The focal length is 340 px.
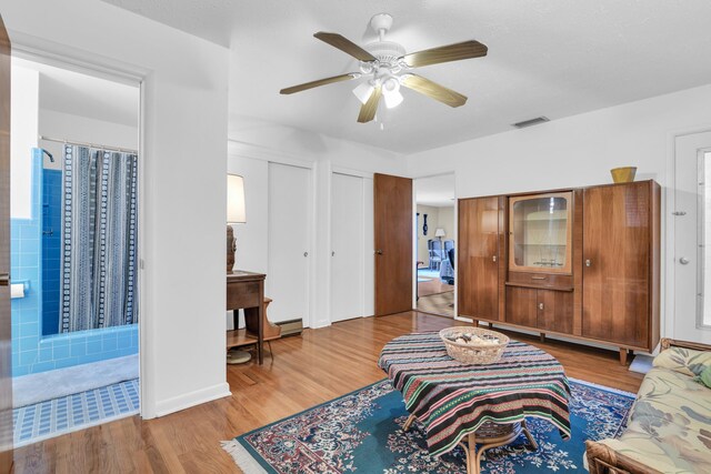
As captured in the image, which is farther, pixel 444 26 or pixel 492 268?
pixel 492 268

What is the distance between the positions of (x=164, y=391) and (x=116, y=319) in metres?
1.92

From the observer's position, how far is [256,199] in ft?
12.4

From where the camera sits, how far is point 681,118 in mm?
2990

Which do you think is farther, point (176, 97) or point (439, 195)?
point (439, 195)

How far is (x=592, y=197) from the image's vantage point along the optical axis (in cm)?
312

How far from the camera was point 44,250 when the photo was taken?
333 centimetres

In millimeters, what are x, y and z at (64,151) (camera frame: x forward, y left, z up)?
(3268, 2770, 816)

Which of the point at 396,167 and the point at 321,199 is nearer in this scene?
the point at 321,199

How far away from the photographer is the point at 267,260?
153 inches

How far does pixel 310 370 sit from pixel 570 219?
2822 millimetres

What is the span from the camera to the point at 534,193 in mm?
3598

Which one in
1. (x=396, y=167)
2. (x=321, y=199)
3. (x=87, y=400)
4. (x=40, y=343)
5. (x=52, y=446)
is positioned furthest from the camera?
(x=396, y=167)

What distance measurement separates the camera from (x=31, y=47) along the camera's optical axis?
1.73 metres

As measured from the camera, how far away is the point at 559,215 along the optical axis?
136 inches

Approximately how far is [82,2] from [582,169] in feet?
13.9

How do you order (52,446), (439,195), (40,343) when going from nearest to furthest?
1. (52,446)
2. (40,343)
3. (439,195)

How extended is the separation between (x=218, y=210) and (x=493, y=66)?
2.27 m

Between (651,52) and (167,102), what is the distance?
326 cm

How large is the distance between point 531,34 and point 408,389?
7.38ft

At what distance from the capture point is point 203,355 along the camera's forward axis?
7.47 ft

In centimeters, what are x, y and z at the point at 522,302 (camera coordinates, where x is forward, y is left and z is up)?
(363, -177, -69)

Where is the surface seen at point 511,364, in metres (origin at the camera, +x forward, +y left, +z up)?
(1.69, -0.77, -0.63)
